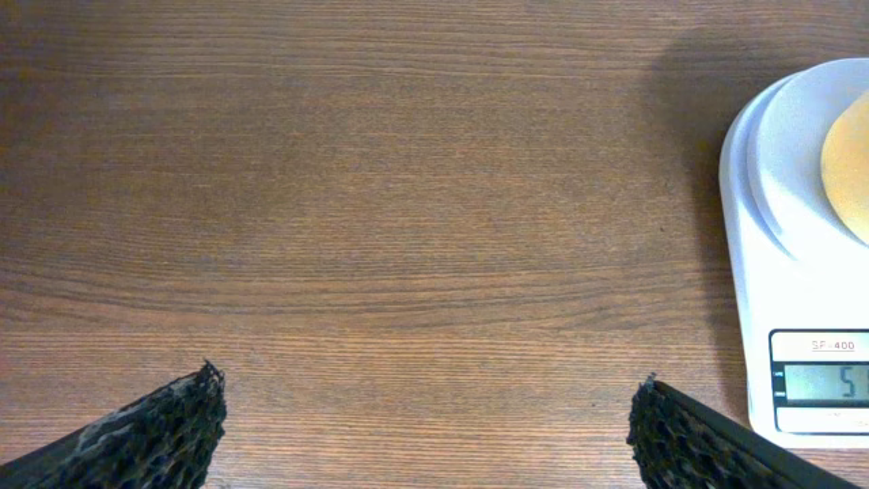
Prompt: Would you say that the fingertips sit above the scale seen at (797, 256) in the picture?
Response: No

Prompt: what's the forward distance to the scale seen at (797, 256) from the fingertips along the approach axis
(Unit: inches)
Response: 5.7 inches

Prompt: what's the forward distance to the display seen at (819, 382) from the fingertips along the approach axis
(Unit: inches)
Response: 4.3 inches

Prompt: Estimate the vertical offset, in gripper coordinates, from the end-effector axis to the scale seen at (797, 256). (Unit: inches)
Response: Down by 1.5 inches

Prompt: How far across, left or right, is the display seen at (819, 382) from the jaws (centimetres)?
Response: Right by 20.8 centimetres

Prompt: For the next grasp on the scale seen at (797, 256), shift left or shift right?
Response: Right

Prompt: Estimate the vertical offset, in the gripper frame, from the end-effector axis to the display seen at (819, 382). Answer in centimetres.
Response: Down by 9.8 centimetres

